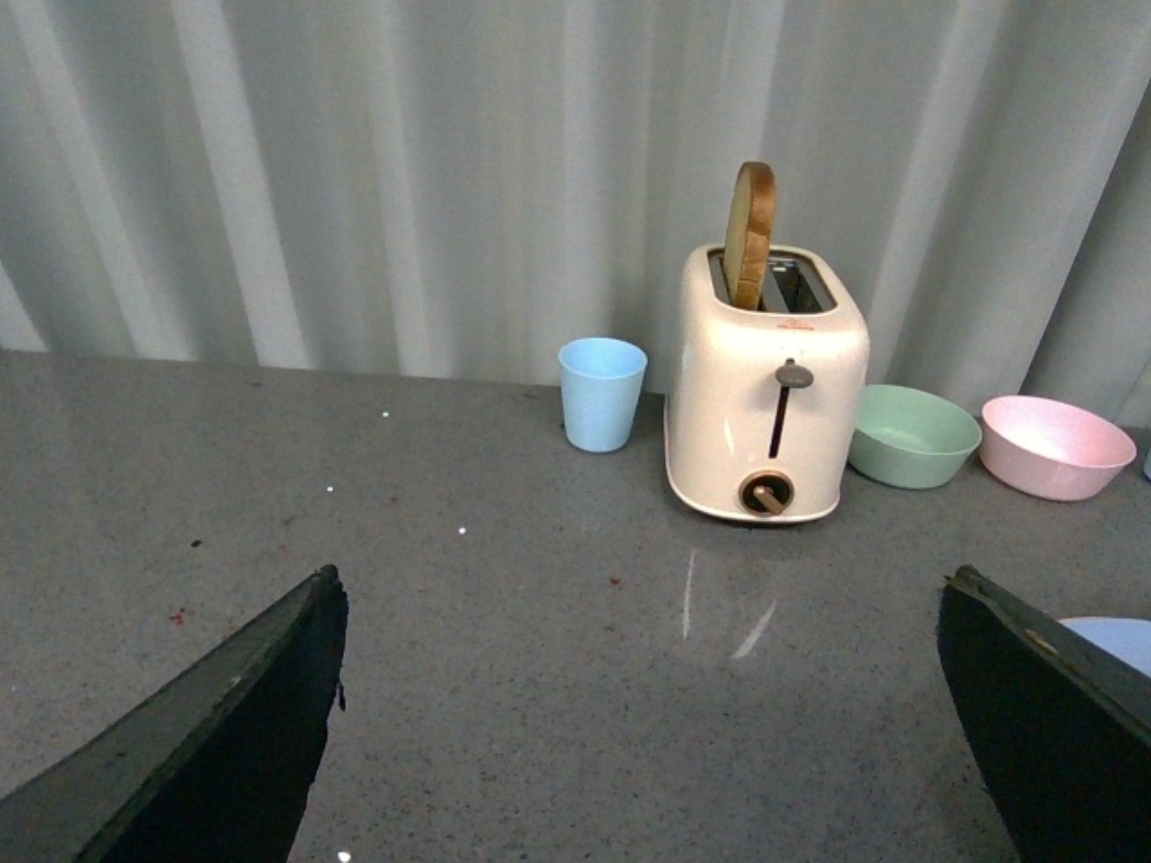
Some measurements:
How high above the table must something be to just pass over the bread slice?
Approx. 24.9 cm.

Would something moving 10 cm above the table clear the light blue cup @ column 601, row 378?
Yep.

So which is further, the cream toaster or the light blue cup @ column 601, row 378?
The light blue cup.

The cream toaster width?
Approx. 13.2 cm.

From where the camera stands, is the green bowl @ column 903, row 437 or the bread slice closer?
The bread slice.

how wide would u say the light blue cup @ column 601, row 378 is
Approx. 6.8 cm.

